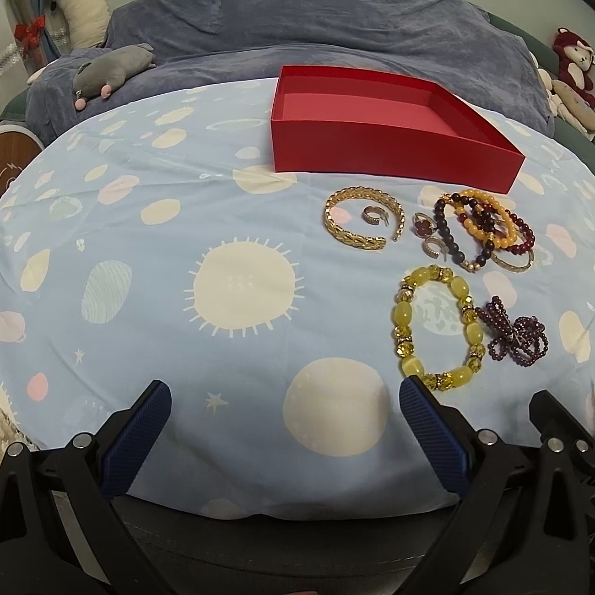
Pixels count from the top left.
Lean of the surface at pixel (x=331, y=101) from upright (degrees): 88
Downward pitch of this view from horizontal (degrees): 58
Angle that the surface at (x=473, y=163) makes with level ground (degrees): 89
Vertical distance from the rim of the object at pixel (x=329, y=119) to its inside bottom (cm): 4.8
